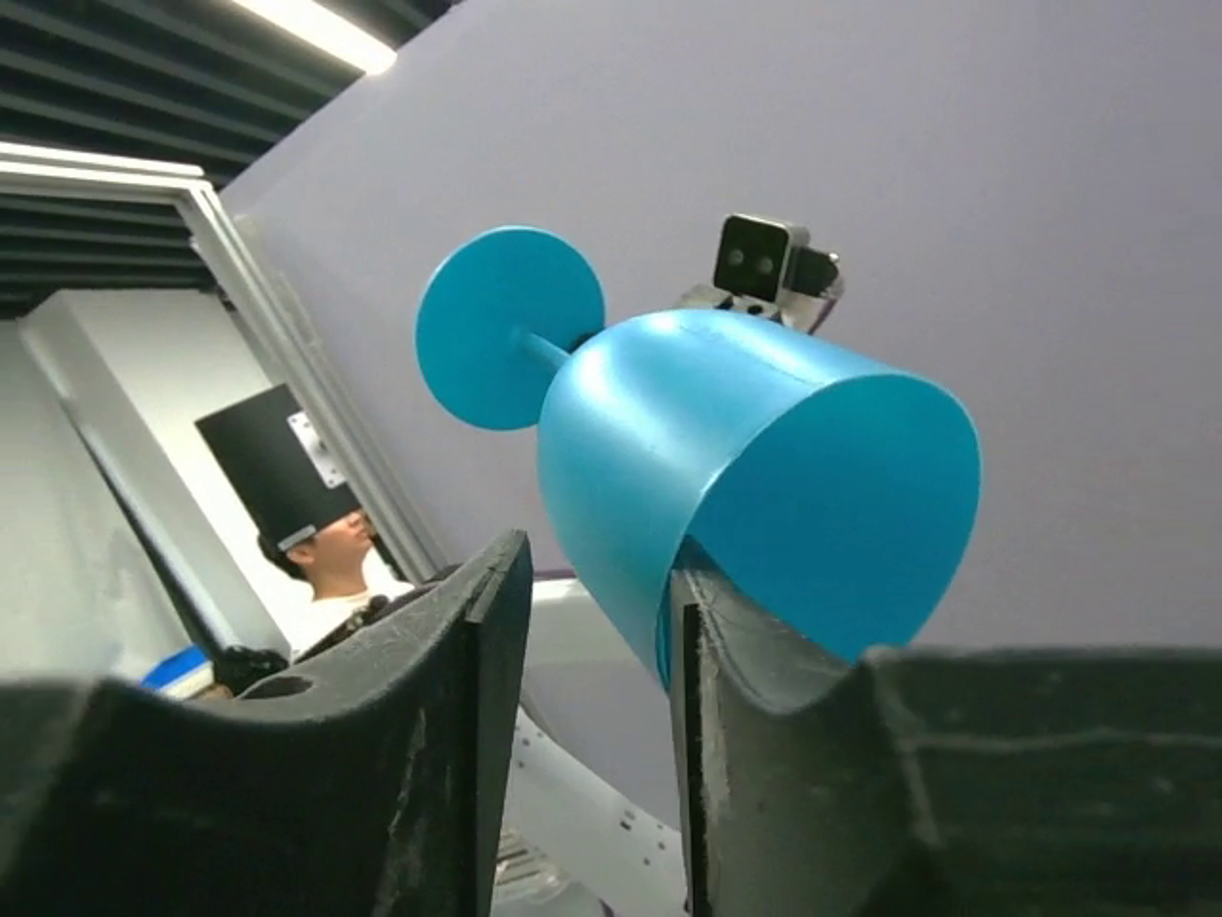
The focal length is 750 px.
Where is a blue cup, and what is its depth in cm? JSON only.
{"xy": [783, 402], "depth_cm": 13.5}
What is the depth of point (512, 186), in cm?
74.9
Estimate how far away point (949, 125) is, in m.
0.62
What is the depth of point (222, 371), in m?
3.60
